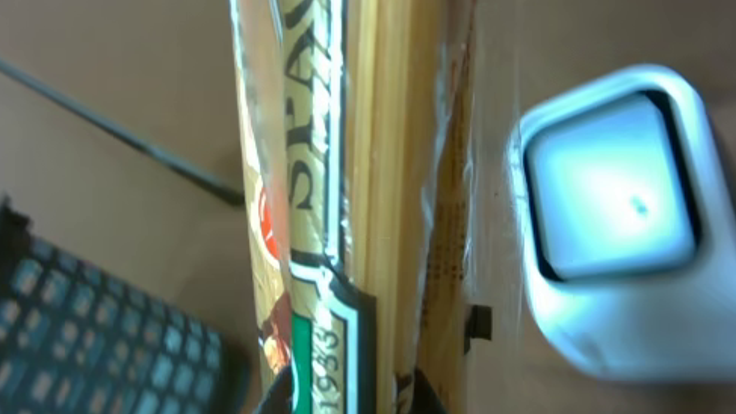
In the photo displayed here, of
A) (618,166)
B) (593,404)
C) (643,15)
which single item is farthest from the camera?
(643,15)

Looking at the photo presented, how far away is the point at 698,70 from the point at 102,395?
486 millimetres

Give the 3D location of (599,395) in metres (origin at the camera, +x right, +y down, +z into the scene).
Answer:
(0.120, 0.098, 0.256)

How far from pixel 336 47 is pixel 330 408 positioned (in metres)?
0.047

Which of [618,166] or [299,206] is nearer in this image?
[299,206]

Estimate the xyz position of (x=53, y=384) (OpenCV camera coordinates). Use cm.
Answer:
(-25.1, 14.2, 37.7)

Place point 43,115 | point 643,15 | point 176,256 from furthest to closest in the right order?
point 176,256
point 43,115
point 643,15

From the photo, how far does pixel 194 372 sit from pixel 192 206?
47.8 centimetres

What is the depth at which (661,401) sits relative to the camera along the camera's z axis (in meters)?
0.235

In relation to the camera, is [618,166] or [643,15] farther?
[643,15]

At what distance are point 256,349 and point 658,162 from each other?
1.473 ft

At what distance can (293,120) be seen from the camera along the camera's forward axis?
0.066m

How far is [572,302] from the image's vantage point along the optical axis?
0.226 m

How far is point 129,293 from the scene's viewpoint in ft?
1.452

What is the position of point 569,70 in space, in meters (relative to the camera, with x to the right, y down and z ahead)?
(0.125, -0.085, 0.311)

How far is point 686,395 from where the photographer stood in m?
0.229

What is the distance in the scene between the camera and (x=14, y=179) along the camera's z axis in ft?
2.408

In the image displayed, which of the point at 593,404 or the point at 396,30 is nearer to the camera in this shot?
the point at 396,30

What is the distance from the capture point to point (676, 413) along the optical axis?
22.8cm

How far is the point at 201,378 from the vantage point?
0.468 meters

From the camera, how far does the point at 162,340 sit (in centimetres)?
44.9

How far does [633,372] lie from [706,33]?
179 millimetres

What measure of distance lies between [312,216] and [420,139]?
0.057 feet
